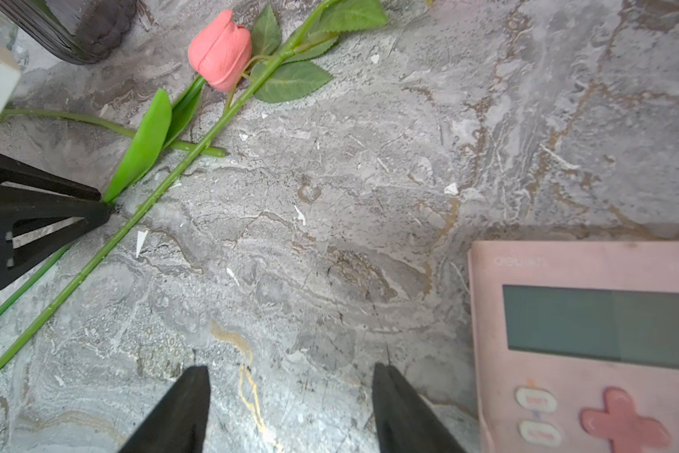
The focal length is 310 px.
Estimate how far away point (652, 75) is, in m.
0.139
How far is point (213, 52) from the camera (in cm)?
20.5
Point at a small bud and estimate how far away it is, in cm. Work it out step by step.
Pixel: (221, 50)
Opposite edges: (201, 76), (249, 31)
Size in pixels = √((249 − 201)² + (76 − 31)²) = 66 px
True size ≈ 4.2 cm
Distance from the camera = focal length × true size / size in pixels = 310 × 4.2 / 66 = 19.7 cm
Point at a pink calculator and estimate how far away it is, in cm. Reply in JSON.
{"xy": [614, 364], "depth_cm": 11.1}
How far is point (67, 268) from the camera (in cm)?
25.9
